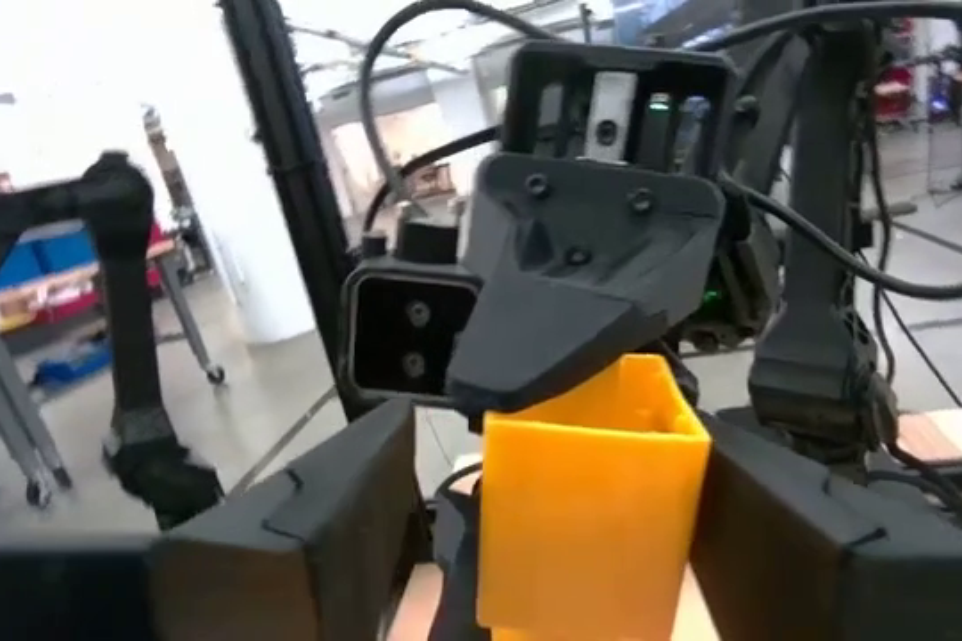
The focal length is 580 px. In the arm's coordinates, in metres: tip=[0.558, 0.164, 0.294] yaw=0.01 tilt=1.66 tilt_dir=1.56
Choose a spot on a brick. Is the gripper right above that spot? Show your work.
Brick: pixel (594, 492)
Spot straight below the gripper: (538, 420)
Offset right in the picture ≈ 0.006 m
Offset up in the picture ≈ -0.025 m
Picture right, in the arm's axes = (cos(yaw), sin(yaw)) = (cos(0.01), sin(0.01)) = (1.000, 0.010)
Picture up, in the arm's axes = (-sin(yaw), cos(yaw)) = (-0.010, 1.000)
Move = offset right * picture right + offset up * picture up = 0.006 * (1.000, 0.010) + (-0.025) * (-0.010, 1.000) = (0.006, -0.025) m
Goal = tip + move = (0.558, 0.164) + (0.006, -0.025) = (0.564, 0.139) m
Distance to move = sqrt(0.006^2 + (-0.025)^2) = 0.026 m
Lined up (within 0.02 m)? 0.026 >= 0.02, so no
